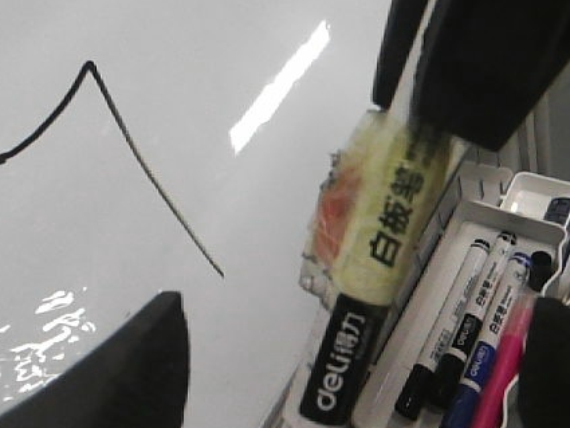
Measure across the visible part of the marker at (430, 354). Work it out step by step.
Real size ≈ 14.5 cm
Opposite edges: (403, 416), (481, 239)
Size in the image = √((481 - 403)² + (416 - 239)²) = 193 px
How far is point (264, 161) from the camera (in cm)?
30.6
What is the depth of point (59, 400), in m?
0.077
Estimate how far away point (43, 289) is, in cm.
24.1
